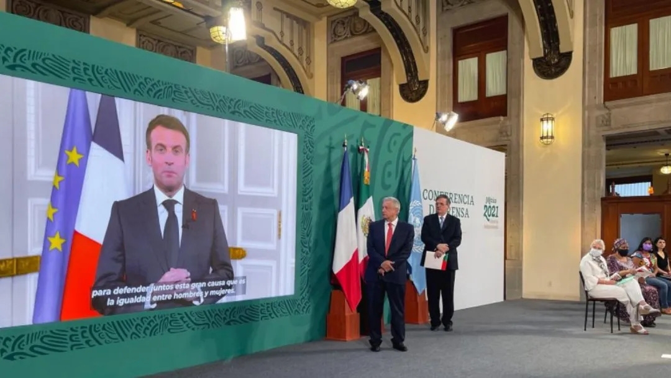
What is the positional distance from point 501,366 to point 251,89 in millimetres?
3177

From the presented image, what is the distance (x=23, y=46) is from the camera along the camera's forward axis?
145 inches

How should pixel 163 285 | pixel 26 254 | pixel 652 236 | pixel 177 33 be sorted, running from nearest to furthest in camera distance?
1. pixel 26 254
2. pixel 163 285
3. pixel 652 236
4. pixel 177 33

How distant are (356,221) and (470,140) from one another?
215 inches

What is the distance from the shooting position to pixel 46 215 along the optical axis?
12.5ft

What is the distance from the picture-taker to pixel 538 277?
10.1m

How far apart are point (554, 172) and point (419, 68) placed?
3.35m

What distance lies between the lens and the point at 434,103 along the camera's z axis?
11.5 meters

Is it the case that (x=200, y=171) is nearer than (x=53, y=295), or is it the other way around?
(x=53, y=295)

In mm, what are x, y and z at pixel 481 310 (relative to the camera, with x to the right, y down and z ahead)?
(2044, 1701, 8109)

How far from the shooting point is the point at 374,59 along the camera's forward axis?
12.4 meters

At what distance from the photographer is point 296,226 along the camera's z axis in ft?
18.3

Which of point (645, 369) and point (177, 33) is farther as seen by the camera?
point (177, 33)

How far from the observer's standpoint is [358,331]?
5.87 m

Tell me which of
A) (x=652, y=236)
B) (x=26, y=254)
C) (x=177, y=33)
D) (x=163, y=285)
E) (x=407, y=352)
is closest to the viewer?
(x=26, y=254)

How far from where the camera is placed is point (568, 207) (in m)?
9.81

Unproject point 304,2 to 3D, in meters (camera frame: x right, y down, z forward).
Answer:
(-0.66, -3.95, 12.25)

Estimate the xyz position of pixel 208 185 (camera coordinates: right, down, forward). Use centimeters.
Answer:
(-105, -3, 481)

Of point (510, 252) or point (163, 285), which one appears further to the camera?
point (510, 252)

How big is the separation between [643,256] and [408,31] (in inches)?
232

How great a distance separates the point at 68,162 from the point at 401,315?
10.0 ft

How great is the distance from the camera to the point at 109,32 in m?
11.7

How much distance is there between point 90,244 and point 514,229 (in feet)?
26.3
